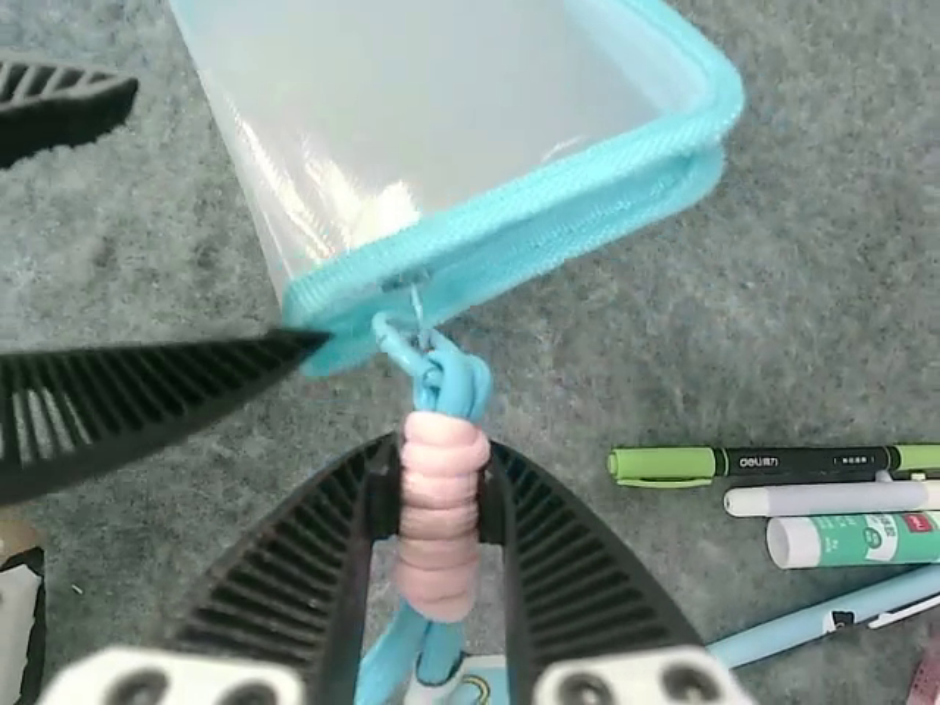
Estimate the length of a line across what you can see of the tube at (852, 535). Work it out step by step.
Actual size ~ 2.0 cm
Endpoints: (852, 515), (854, 566)
Apparent size = sqrt((854 - 852)**2 + (566 - 515)**2) = 51 px
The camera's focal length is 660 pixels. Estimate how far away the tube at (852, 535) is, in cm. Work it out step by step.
Depth = focal length * actual size / apparent size = 660 * 2.0 / 51 = 25.9 cm
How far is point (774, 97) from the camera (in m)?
0.277
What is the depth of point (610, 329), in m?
0.271
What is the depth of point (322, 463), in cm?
26.7
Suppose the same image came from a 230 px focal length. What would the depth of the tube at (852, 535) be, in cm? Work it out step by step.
Depth = focal length * actual size / apparent size = 230 * 2.0 / 51 = 9.0 cm
